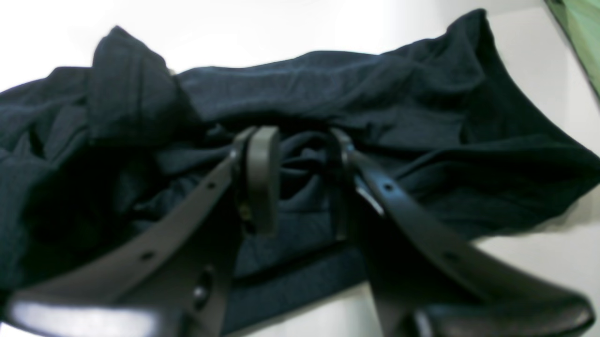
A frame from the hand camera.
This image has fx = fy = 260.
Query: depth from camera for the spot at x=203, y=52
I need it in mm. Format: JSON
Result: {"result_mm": 243}
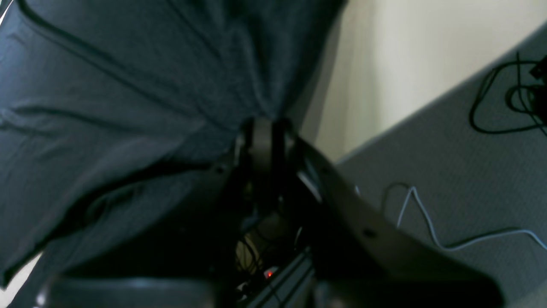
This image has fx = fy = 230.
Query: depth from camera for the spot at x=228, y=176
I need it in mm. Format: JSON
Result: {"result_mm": 82}
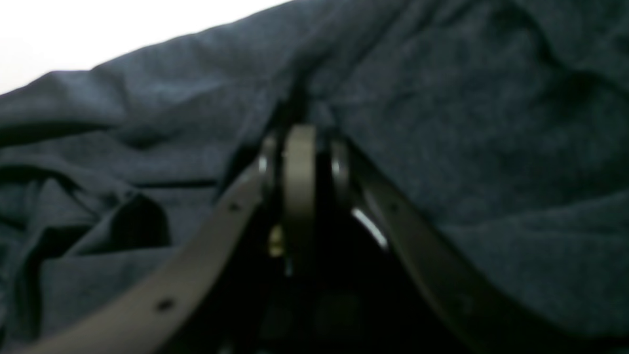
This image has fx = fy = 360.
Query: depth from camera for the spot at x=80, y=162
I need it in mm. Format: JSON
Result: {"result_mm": 171}
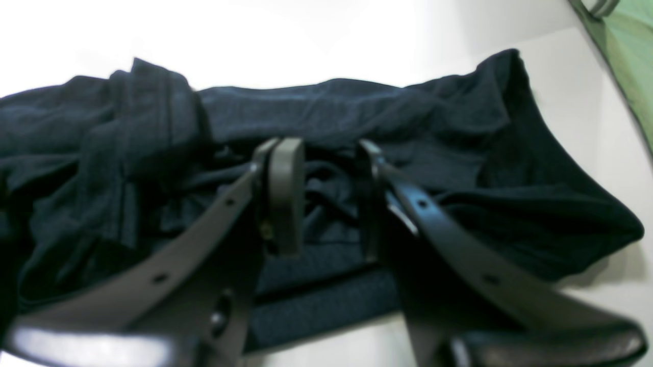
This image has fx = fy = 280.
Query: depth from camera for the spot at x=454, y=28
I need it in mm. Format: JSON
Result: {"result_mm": 291}
